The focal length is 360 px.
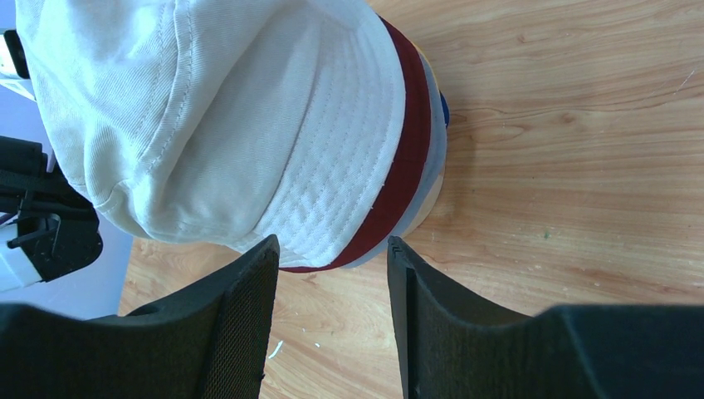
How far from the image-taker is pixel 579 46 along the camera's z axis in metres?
0.267

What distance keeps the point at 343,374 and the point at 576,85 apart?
1.070 ft

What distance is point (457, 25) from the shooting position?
341 millimetres

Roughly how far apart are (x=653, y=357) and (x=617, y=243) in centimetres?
24.9

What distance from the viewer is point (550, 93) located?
10.80 inches

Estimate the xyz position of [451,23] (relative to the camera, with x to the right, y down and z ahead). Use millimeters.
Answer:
(100, -170, 347)

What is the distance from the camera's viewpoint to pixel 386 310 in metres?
0.335

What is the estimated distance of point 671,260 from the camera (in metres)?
0.212

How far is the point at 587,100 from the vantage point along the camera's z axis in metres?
0.257

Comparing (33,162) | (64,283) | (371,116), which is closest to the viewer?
(371,116)

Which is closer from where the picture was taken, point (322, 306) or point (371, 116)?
point (371, 116)

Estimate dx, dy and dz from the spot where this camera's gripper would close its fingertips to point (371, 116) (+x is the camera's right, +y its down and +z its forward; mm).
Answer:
(19, -65, 54)

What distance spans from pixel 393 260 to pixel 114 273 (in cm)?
86.7

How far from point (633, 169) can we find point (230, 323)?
0.871 ft

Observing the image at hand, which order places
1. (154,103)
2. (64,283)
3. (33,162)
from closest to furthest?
1. (154,103)
2. (33,162)
3. (64,283)

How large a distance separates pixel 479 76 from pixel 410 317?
28.3 centimetres

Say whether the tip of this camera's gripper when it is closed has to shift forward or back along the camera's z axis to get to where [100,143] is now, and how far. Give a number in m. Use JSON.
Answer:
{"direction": "forward", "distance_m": 0.022}

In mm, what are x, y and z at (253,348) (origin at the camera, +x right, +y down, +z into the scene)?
(-28, 44, 104)

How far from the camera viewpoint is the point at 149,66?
0.521ft

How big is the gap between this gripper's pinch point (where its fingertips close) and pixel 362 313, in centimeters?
22.6

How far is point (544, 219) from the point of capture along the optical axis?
0.262 meters

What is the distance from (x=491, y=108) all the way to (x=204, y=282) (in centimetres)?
28.1

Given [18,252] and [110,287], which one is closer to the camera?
[18,252]

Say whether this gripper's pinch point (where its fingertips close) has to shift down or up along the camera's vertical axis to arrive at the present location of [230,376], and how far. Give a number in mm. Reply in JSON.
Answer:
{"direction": "down", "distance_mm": 23}

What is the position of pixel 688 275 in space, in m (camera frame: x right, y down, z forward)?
(0.198, 0.046, 0.206)

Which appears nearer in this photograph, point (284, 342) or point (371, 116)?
point (371, 116)

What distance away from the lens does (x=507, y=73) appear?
0.300 meters
